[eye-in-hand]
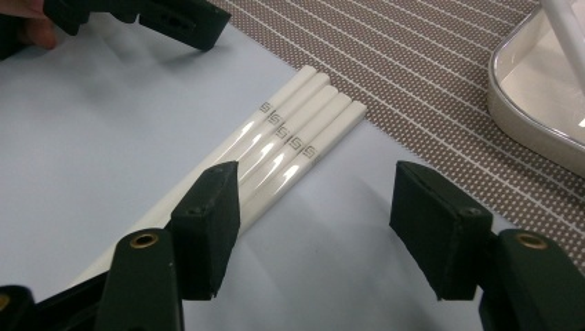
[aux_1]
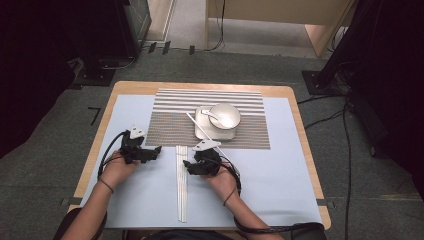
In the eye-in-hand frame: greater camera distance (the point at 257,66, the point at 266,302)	point at 257,66
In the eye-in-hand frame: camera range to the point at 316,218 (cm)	11
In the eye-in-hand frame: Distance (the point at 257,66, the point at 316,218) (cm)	9
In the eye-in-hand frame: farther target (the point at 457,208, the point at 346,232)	point at 346,232
